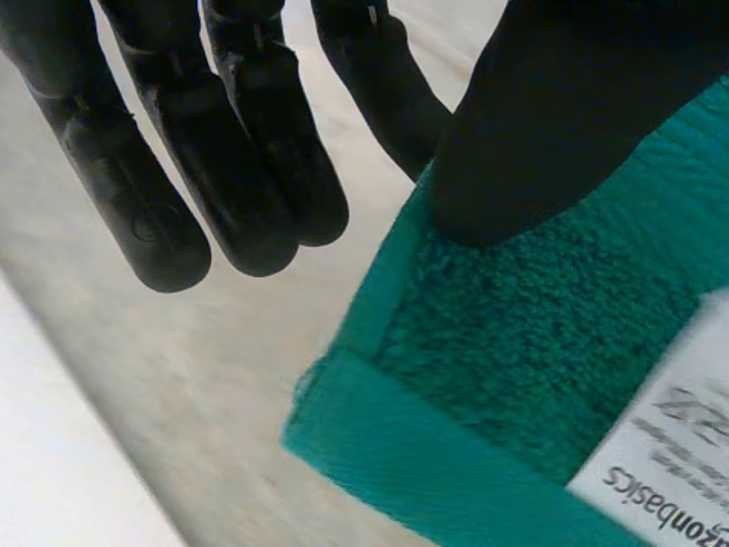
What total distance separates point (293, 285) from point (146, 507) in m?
0.280

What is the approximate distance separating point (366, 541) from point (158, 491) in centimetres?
23.0

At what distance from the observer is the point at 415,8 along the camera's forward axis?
68.7 centimetres

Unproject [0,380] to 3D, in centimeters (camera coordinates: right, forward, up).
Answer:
(-40.0, 63.3, -11.8)

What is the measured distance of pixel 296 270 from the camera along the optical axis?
25.12 inches

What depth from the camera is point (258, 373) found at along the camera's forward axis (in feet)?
2.049

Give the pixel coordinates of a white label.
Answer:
(703,446)

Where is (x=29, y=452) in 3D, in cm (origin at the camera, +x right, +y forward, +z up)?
(-34.8, 60.0, -18.7)

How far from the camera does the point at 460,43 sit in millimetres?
665

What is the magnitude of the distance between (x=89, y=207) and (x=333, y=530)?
0.474 m

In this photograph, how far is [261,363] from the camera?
62.6cm

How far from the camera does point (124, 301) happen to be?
0.680 metres

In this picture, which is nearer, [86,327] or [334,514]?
[334,514]

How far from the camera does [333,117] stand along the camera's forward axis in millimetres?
666

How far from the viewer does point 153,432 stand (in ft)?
2.094

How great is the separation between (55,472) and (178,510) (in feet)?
0.435
